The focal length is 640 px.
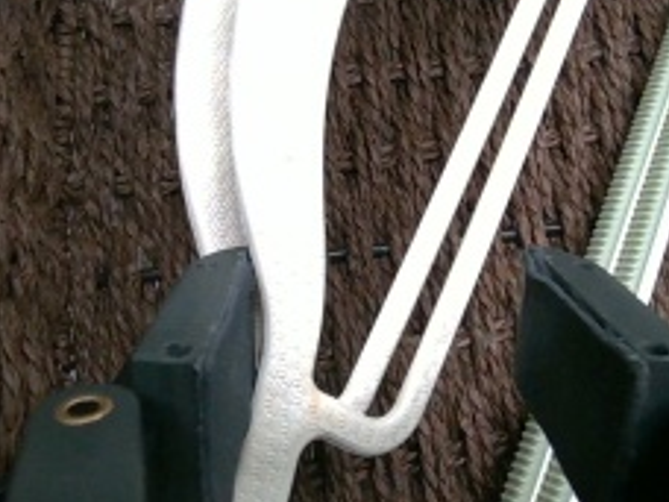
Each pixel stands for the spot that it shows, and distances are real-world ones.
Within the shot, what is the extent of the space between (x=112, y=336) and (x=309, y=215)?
0.087 m

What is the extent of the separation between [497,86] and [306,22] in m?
0.109

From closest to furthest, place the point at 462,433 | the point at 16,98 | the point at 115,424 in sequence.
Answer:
the point at 115,424 < the point at 16,98 < the point at 462,433

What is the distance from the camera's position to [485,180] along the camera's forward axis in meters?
0.176

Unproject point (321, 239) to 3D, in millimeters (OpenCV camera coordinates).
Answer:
(-2, -2, 96)

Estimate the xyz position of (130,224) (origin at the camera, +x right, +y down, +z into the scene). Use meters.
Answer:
(-0.053, -0.007, 0.165)

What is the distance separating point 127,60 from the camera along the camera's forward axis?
17.7 cm

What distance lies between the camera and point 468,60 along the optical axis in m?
0.185

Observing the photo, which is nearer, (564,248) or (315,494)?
(315,494)

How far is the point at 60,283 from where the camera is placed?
159 mm

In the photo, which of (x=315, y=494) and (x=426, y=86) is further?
(x=426, y=86)

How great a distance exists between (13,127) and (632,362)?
0.408 ft

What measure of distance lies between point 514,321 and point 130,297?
0.099m

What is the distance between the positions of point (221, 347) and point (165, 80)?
0.123 meters

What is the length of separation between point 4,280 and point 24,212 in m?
0.021

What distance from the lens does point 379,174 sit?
6.86 inches

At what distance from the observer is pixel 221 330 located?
7.5cm

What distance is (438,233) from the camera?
17.1cm

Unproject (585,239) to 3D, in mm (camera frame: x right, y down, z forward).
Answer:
(69, -3, 175)

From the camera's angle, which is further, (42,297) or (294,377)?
(42,297)

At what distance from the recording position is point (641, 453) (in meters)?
0.073

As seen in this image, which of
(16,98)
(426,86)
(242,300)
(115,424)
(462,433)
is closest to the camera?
(115,424)

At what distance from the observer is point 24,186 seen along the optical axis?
0.460ft
